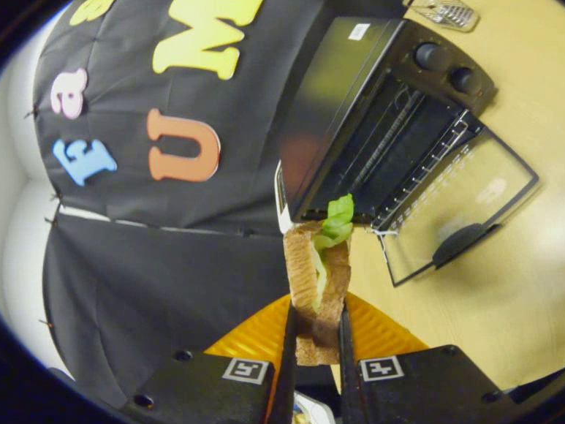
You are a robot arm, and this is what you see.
(1) What is the depth value of the orange ribbed plate near (253, 334)? In cm, please.
Solution: 9.5 cm
(2) What is the depth value of the point at (435, 209)? In cm, please.
Solution: 30.8 cm
(3) What is the depth value of the point at (197, 346)? In cm, please.
Solution: 82.0 cm
(4) What is the depth value of the point at (384, 279)? In cm, please.
Solution: 41.1 cm
(5) What is the depth value of the point at (233, 252)? In cm, please.
Solution: 106.1 cm
(6) What is the depth value of the point at (142, 256)? In cm, please.
Solution: 97.0 cm
